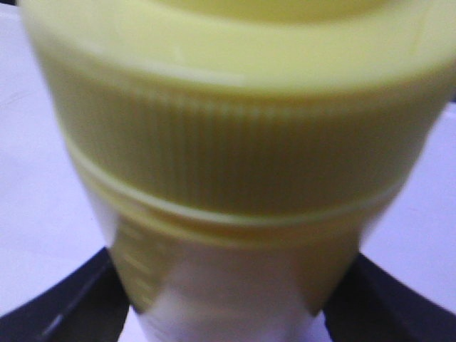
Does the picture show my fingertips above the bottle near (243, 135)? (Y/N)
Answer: N
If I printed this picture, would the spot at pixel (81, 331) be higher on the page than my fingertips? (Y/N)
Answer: N
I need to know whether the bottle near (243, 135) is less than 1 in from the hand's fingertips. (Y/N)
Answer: N
